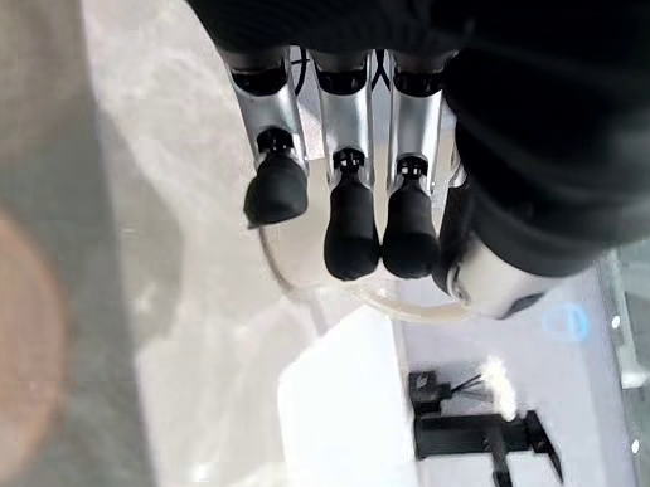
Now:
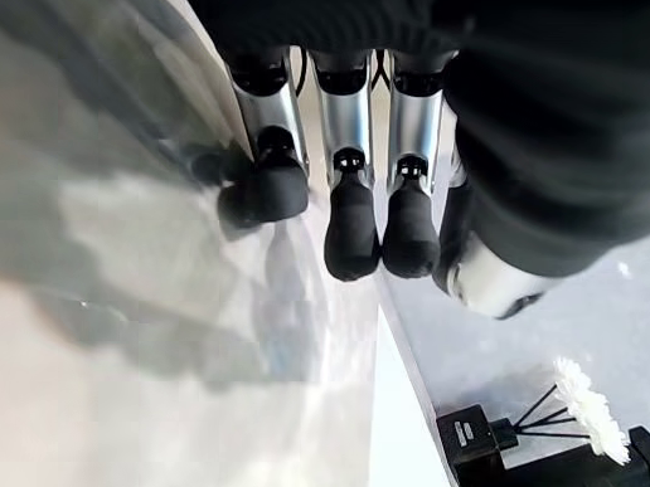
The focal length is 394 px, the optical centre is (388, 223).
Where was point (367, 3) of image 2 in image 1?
on the gripper
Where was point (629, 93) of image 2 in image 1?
on the gripper
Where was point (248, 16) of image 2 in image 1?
on the gripper
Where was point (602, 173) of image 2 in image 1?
on the gripper
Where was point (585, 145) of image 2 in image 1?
on the gripper
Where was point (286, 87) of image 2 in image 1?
on the gripper
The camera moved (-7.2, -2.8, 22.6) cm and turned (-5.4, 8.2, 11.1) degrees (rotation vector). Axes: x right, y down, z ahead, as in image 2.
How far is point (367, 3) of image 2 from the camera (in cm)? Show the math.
Match in image 1: it moves with the camera, so can't triangulate
Depth by eye ≈ 6.7 cm
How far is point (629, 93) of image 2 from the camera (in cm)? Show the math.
Match in image 1: it moves with the camera, so can't triangulate
Depth by eye ≈ 5.2 cm
